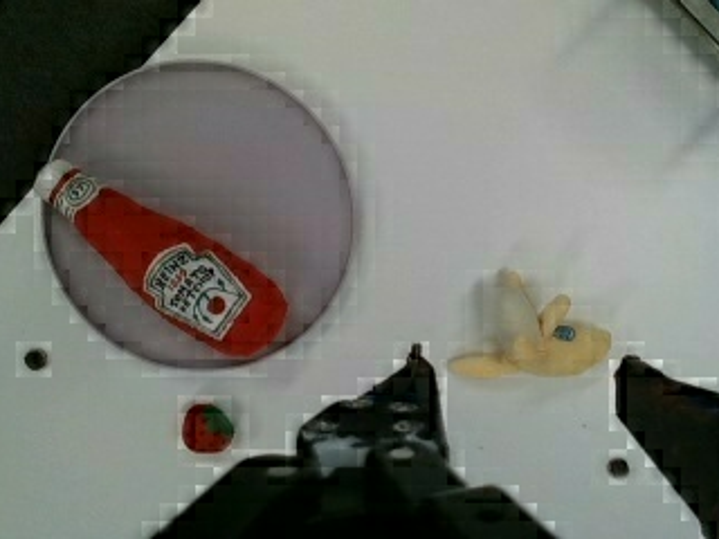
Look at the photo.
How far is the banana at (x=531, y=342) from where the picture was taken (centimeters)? 57.2cm
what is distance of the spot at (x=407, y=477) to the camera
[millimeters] 102mm
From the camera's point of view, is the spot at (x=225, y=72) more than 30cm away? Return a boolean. True
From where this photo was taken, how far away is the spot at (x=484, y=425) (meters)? 0.578m
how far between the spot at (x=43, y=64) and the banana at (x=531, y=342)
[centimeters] 118.5cm
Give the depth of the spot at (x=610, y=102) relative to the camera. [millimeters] 576mm
